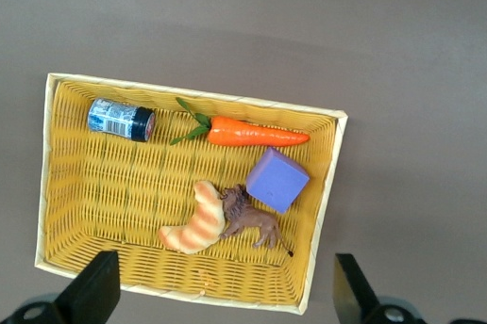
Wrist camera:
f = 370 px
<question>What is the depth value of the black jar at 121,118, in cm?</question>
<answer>48.4 cm.</answer>
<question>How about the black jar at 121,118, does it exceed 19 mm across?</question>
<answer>Yes.</answer>
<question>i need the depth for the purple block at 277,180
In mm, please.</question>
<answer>482 mm.</answer>
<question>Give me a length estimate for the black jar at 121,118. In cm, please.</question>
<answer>8.6 cm.</answer>
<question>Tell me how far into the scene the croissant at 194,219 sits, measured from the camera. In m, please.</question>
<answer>0.529 m.</answer>
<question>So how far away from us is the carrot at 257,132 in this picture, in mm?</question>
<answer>508 mm.</answer>
